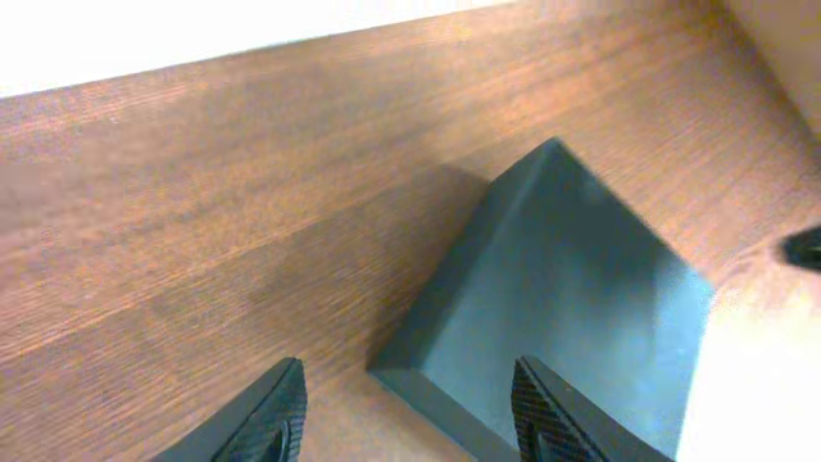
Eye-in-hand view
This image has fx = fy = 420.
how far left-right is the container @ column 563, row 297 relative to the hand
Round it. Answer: right by 10 cm
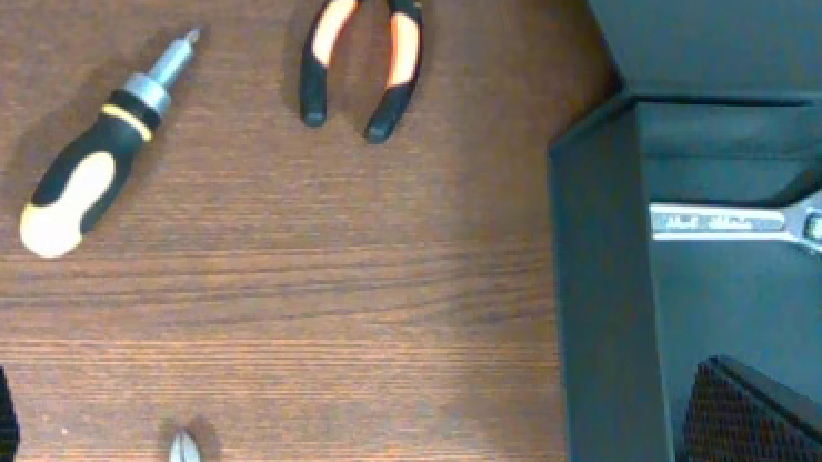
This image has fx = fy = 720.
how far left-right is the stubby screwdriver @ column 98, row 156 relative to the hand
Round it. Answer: left by 10 cm
